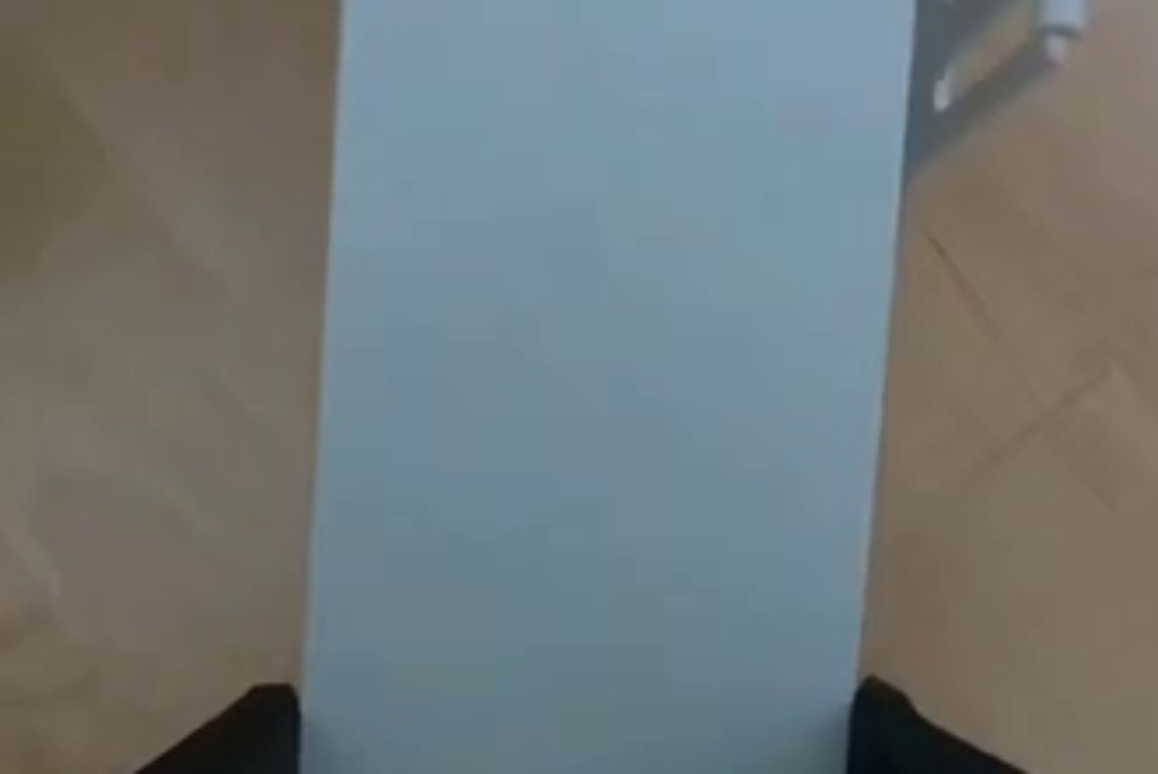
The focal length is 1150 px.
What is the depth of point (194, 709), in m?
0.152
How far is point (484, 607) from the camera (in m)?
0.109
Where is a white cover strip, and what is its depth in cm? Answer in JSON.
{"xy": [624, 71], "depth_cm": 10.9}
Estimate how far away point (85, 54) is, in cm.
15.6
